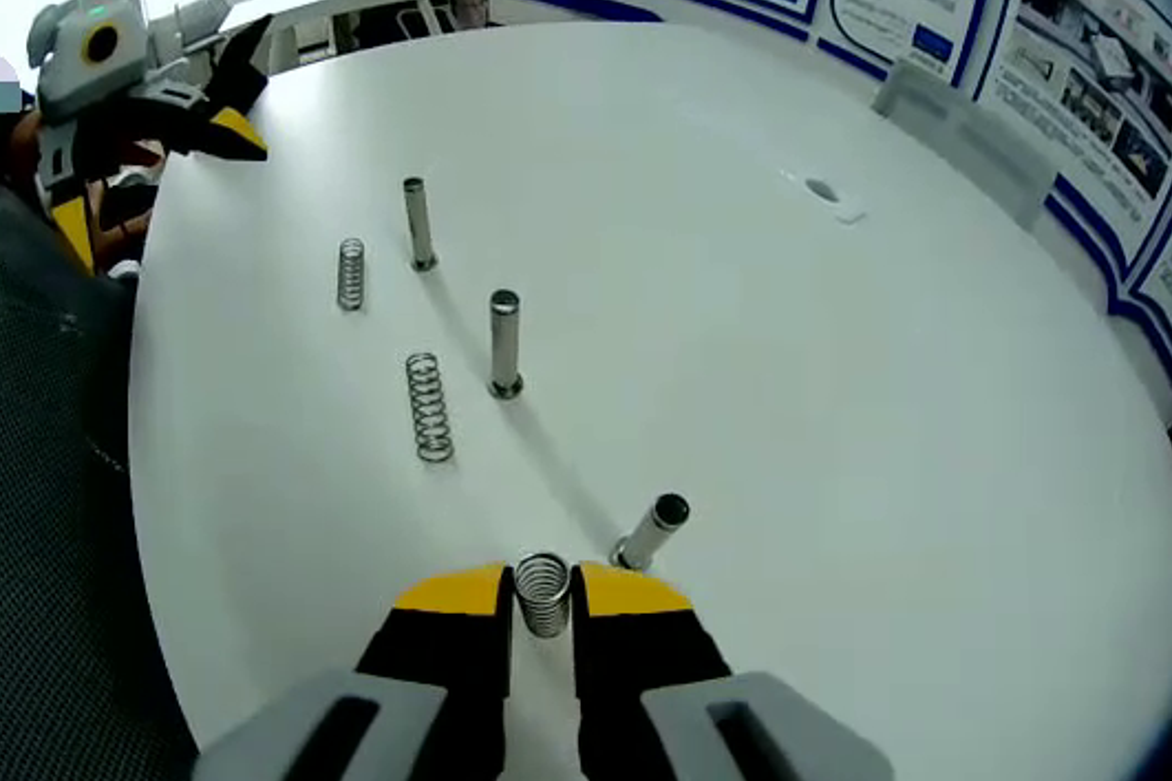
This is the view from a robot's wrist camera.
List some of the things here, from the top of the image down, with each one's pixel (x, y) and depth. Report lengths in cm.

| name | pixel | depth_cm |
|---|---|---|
| white plastic object | [844, 206] | 38.2 |
| metal pin | [424, 259] | 27.0 |
| metal pin | [506, 380] | 21.2 |
| metal pin | [634, 552] | 15.9 |

